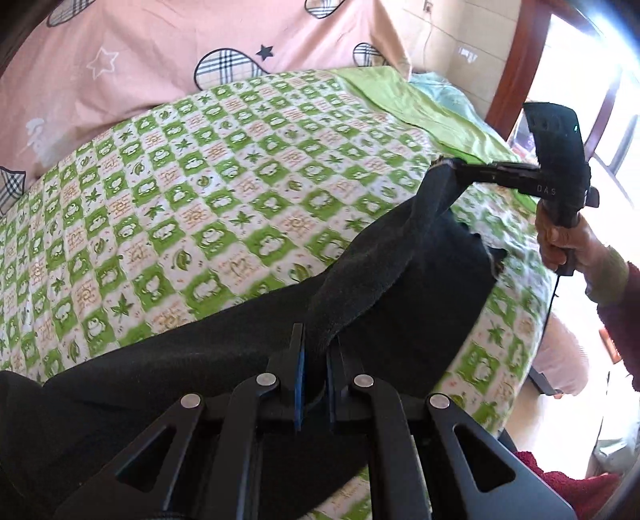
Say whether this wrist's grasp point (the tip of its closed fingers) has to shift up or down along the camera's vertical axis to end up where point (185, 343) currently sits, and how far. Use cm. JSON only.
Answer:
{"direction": "down", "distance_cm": 2.3}

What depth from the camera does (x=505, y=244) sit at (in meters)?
0.264

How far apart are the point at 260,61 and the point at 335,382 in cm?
62.4

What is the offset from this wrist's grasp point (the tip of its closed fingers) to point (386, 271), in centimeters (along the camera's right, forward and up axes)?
(4.3, 1.4, 3.3)

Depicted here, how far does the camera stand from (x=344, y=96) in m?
0.451

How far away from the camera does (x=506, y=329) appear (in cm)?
20.3

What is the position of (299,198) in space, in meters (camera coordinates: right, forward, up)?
(-0.018, 0.289, 0.085)

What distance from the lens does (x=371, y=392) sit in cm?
6.9

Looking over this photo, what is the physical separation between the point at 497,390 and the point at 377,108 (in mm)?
564

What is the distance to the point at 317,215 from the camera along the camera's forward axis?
0.274m

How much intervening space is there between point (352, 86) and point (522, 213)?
467 mm

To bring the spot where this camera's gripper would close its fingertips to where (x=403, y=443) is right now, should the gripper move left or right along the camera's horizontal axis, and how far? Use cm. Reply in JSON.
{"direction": "right", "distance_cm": 2.2}

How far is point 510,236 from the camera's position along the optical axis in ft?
0.902

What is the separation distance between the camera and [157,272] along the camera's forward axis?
8.34 inches

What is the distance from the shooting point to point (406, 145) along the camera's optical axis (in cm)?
37.5

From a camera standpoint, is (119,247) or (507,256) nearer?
(119,247)

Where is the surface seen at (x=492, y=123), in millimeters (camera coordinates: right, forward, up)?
(1319, 1232, 1076)

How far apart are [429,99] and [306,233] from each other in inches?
26.15

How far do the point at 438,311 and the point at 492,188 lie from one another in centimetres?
28.7

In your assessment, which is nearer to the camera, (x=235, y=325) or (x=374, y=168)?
(x=235, y=325)

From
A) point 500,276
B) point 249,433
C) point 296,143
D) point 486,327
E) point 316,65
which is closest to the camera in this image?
point 249,433

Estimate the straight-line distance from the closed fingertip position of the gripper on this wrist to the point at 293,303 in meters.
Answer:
0.071

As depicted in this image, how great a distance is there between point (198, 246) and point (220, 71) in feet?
1.387

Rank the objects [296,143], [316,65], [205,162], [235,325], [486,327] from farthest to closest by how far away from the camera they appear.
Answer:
1. [316,65]
2. [296,143]
3. [205,162]
4. [486,327]
5. [235,325]

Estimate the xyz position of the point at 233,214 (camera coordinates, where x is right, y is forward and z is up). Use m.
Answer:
(-0.094, 0.270, 0.063)

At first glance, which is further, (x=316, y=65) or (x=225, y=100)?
(x=316, y=65)

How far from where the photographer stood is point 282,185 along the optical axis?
0.302 metres
